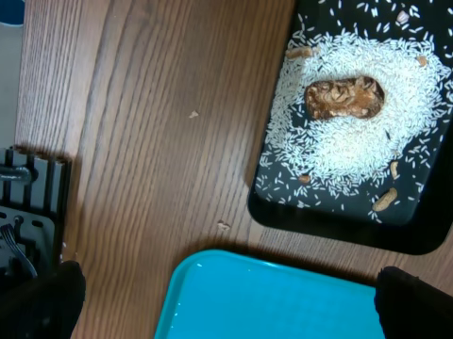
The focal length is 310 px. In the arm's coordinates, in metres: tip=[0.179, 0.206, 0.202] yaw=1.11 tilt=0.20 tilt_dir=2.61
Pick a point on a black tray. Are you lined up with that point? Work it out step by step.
Black tray: pixel (411, 232)
Spot straight below the gripper: (227, 149)
Gap right in the picture ~ 0.186 m
Gap up in the picture ~ -0.080 m
Picture right, in the arm's axes = (cos(yaw), sin(yaw)) = (cos(1.11), sin(1.11)) = (0.445, 0.896)
Picture up, in the arm's axes = (-sin(yaw), cos(yaw)) = (-0.896, 0.445)
Move = gap right * picture right + gap up * picture up = 0.186 * (0.445, 0.896) + (-0.080) * (-0.896, 0.445) = (0.154, 0.131) m
New position = tip + move = (0.179, 0.206) + (0.154, 0.131) = (0.333, 0.337) m
Length of the move = sqrt(0.154**2 + 0.131**2) = 0.202 m
Lined up (within 0.02 m)? 0.202 >= 0.02, so no
